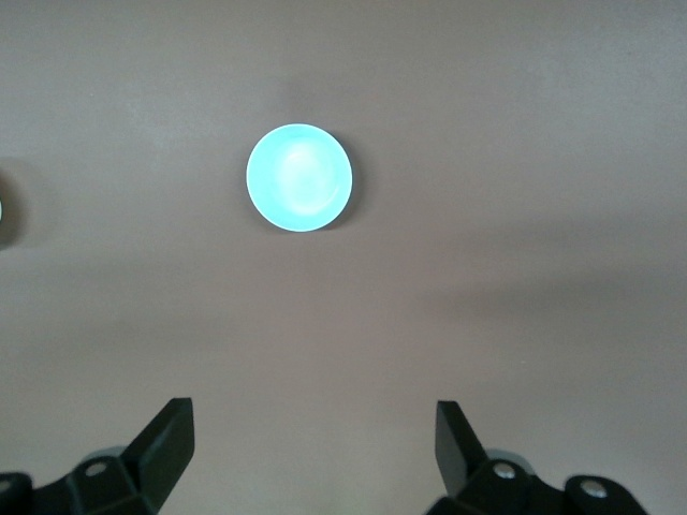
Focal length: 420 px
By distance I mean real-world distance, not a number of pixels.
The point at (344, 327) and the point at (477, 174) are 25.5 cm apart.
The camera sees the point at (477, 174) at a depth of 49.6 cm.
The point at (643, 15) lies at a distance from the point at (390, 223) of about 35.2 cm.
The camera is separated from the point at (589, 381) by 54.4 cm.
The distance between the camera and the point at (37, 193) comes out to 53.4 cm.
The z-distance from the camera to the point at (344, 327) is 54.9 cm.
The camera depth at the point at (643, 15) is 44.5 cm.
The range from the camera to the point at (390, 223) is 51.6 cm.
